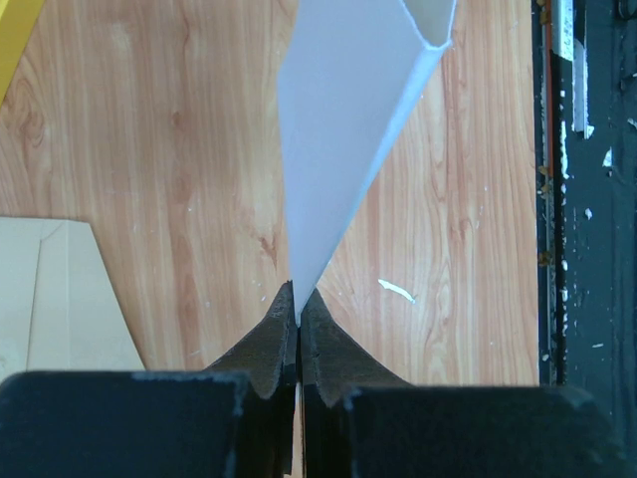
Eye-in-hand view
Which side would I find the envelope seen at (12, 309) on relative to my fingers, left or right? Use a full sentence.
Compared with the jaws, the envelope seen at (12, 309) is off to the left.
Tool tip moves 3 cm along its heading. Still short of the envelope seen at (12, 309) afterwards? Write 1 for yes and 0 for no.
1
